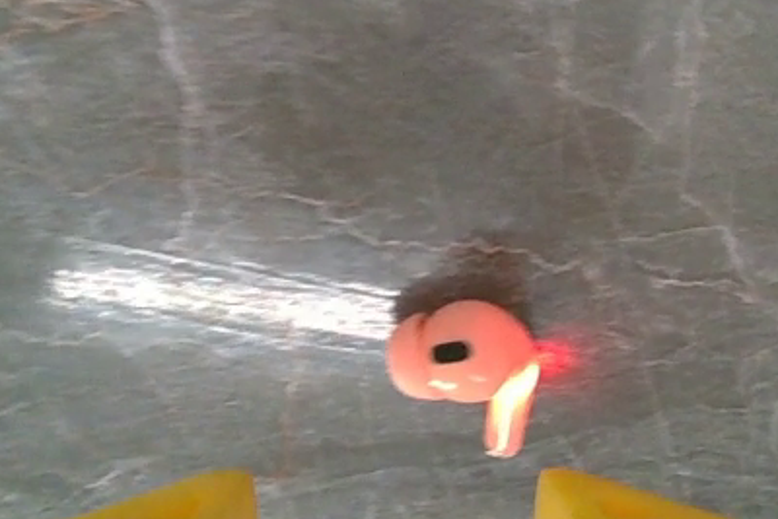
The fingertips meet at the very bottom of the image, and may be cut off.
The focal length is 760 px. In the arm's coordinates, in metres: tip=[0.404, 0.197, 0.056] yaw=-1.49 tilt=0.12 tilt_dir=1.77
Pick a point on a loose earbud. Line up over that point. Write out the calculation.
Loose earbud: pixel (458, 352)
Spot straight below the gripper: (415, 371)
Gap right in the picture: about 0.006 m
Gap up in the picture: about 0.004 m
Picture right, in the arm's axes = (cos(yaw), sin(yaw)) = (cos(-1.49), sin(-1.49)) = (0.081, -0.997)
Picture up, in the arm's axes = (-sin(yaw), cos(yaw)) = (0.997, 0.081)
Move = gap right * picture right + gap up * picture up = 0.006 * (0.081, -0.997) + 0.004 * (0.997, 0.081) = (0.004, -0.006) m
Target = tip + move = (0.404, 0.197) + (0.004, -0.006) = (0.408, 0.191) m
Distance to move = sqrt(0.004^2 + (-0.006)^2) = 0.007 m
Already lined up (within 0.02 m)? 0.007 < 0.02, so yes
